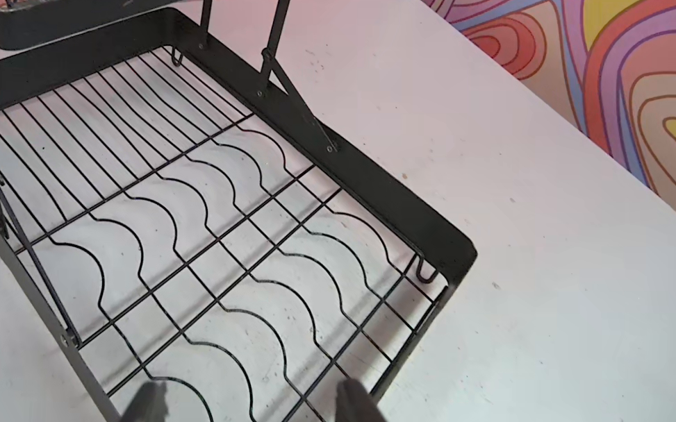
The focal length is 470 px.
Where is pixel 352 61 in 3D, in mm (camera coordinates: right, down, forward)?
(17, -202, 663)

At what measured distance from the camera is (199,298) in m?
0.366

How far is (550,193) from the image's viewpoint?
605 millimetres

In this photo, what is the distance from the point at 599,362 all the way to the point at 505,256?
0.352ft

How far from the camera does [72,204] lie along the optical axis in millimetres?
375

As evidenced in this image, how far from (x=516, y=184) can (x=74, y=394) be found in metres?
0.502

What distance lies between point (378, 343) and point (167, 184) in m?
0.223

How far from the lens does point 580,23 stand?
2.408 ft

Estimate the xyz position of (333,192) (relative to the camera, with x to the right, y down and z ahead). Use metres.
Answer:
(-0.008, -0.019, 0.463)

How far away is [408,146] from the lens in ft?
1.902

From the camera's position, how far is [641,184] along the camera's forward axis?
26.64 inches

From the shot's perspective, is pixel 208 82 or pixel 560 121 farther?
pixel 560 121

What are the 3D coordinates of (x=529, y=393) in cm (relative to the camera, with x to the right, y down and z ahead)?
(14.6, 13.3, 43.5)

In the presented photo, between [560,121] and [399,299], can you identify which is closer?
[399,299]

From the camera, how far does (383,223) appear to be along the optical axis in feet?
1.494

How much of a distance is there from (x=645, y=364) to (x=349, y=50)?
0.463 metres

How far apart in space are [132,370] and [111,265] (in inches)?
3.18

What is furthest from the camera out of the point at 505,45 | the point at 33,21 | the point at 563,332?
the point at 505,45

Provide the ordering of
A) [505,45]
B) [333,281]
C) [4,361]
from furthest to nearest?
[505,45] → [333,281] → [4,361]

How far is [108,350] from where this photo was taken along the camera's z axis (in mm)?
327

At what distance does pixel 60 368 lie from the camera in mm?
312

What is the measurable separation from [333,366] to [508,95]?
1.656 feet

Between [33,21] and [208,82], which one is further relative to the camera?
[208,82]
